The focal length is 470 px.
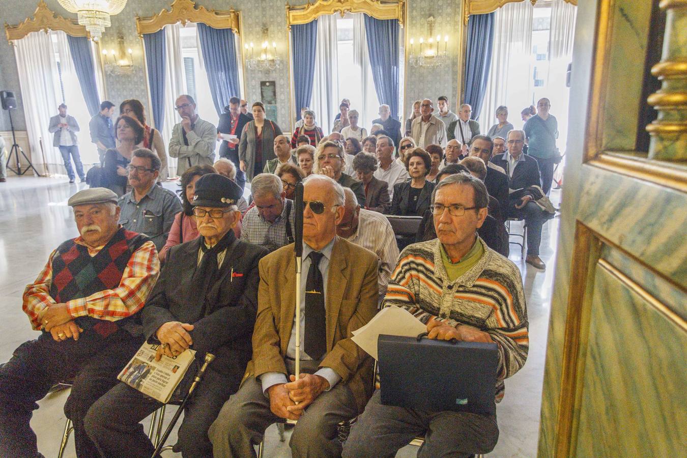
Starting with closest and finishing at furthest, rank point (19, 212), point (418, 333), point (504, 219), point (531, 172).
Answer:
point (418, 333)
point (504, 219)
point (531, 172)
point (19, 212)

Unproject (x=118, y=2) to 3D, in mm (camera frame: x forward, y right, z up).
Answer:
(7102, -3428, 3451)

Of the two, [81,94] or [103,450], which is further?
[81,94]

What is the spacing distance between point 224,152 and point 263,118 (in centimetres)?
188

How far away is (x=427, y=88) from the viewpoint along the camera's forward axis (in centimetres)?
964

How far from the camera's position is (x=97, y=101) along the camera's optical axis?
11945mm

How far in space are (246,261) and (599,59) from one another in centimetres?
163

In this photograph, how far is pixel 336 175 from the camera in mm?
3852

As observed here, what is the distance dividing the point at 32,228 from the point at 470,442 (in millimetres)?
6884

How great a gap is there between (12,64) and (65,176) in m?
3.24

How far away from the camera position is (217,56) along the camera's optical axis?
10.8 metres

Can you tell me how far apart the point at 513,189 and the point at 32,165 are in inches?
507

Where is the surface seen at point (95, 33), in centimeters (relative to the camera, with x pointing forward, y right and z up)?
(726, -386, 304)

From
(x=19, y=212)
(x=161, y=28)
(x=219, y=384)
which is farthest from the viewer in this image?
(x=161, y=28)

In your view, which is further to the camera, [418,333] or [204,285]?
[204,285]

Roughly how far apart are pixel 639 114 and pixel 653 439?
0.40 meters

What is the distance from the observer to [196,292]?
199cm

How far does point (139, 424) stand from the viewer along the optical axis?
1802 millimetres

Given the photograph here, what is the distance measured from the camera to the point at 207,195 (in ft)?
6.66

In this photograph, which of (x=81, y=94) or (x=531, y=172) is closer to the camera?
(x=531, y=172)

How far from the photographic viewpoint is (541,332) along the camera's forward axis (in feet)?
10.7

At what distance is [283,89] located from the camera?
1051cm

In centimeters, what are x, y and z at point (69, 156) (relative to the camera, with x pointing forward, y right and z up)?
(1175, -690, 182)
